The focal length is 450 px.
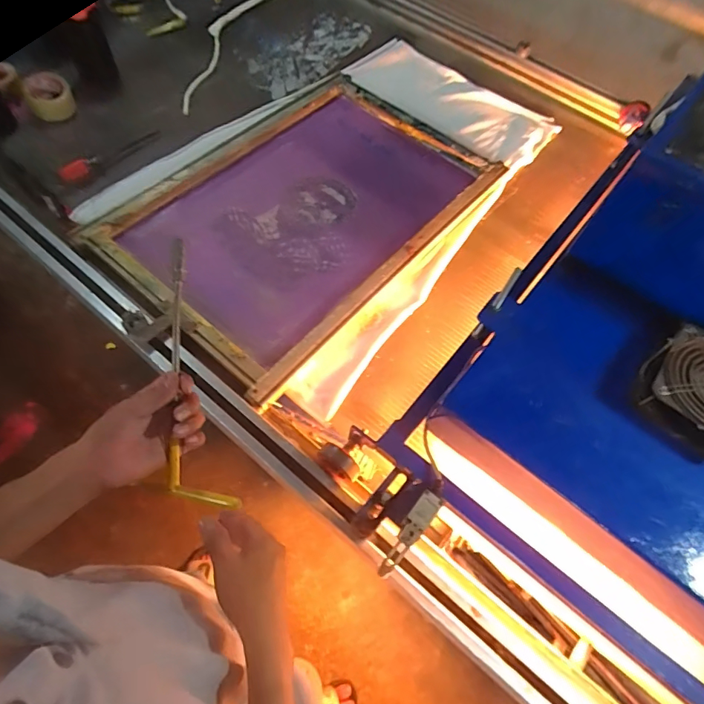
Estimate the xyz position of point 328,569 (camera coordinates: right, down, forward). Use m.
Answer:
(-0.071, 0.655, 1.356)

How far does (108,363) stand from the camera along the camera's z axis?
59.54 inches

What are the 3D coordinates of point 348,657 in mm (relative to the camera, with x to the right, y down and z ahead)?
(-9, 837, 1232)

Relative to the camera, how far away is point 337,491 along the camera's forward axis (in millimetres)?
692

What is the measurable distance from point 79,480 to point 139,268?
1.526 feet

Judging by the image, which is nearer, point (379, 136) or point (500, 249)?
point (500, 249)

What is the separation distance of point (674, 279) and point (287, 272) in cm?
63.0

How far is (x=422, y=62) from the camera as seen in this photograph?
3.921ft

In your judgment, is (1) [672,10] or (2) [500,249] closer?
(2) [500,249]

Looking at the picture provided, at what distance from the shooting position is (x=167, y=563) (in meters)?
0.49

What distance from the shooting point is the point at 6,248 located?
153.2 cm

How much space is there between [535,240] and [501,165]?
22.2 centimetres

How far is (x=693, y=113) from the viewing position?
584mm

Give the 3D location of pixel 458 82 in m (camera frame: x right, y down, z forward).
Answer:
(0.277, -0.702, 1.170)

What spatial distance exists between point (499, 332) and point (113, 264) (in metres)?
0.68

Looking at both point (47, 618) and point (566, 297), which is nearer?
point (47, 618)

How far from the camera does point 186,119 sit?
3.411 ft

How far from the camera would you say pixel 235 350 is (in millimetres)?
761

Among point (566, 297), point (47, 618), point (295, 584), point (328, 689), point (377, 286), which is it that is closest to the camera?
point (47, 618)

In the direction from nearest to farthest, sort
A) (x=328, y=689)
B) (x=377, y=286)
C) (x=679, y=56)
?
1. (x=377, y=286)
2. (x=328, y=689)
3. (x=679, y=56)

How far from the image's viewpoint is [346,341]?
80.5 centimetres

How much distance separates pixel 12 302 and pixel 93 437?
4.628 feet

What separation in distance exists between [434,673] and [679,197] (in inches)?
51.16
